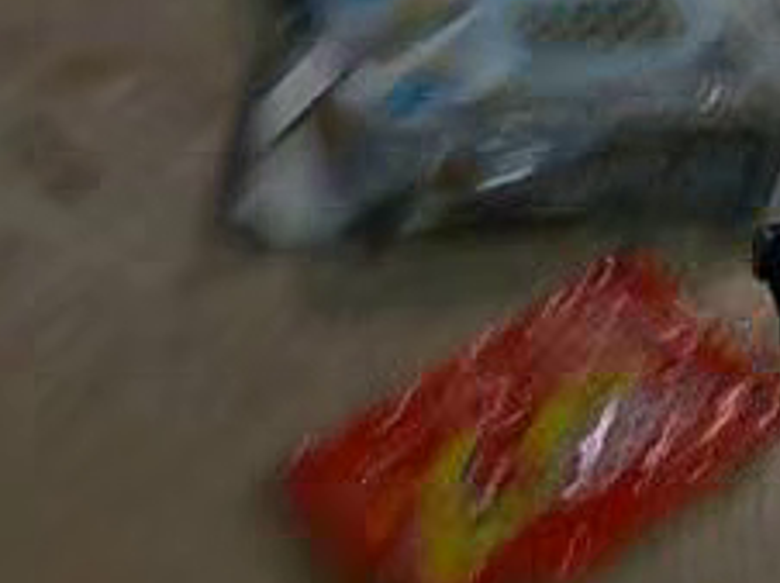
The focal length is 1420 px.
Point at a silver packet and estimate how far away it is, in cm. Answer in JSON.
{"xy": [529, 60], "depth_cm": 24.6}
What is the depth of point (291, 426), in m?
0.20
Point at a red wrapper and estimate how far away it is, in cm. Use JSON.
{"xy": [536, 426], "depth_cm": 20.5}
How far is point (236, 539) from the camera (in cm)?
19.0
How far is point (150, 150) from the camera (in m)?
0.25
